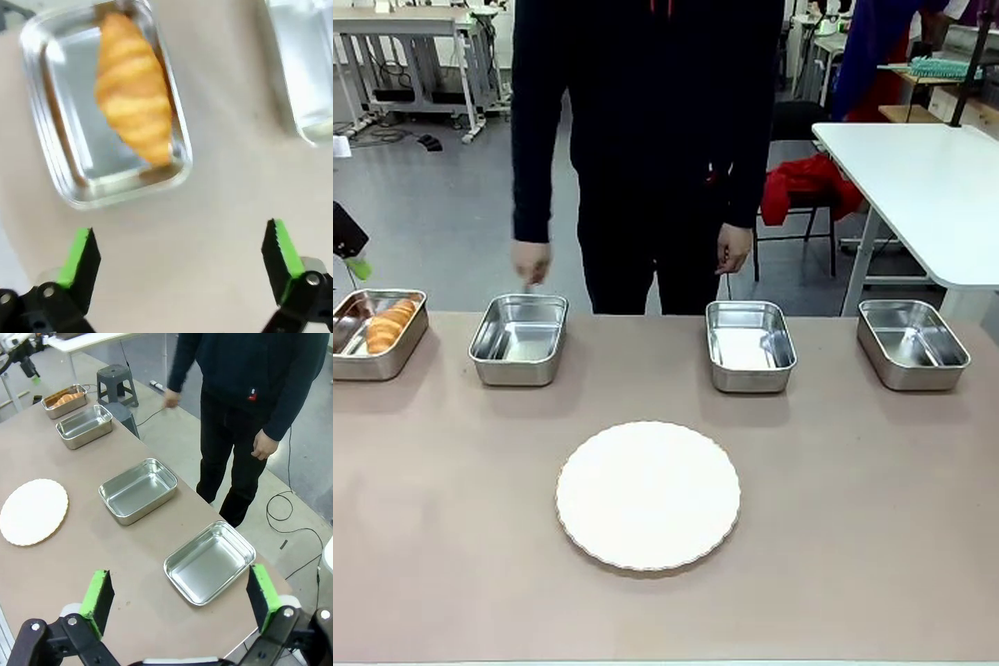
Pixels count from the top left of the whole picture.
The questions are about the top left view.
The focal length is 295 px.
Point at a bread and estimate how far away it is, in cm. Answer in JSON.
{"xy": [133, 89], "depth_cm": 24.0}
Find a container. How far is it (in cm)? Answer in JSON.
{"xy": [73, 110], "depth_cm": 30.2}
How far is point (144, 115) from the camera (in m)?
0.25
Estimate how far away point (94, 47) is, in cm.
29.2
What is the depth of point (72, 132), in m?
0.30
